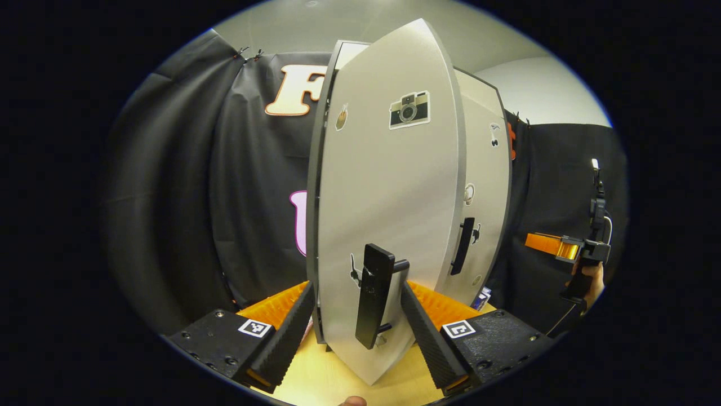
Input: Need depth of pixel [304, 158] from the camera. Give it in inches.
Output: about 22.7 inches
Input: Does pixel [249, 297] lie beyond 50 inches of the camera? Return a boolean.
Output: false
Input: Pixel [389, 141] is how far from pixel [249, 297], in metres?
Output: about 0.821 metres
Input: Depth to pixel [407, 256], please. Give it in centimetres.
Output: about 15.1 centimetres
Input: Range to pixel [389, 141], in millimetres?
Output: about 166 millimetres
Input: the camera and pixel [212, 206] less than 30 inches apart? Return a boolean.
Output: true
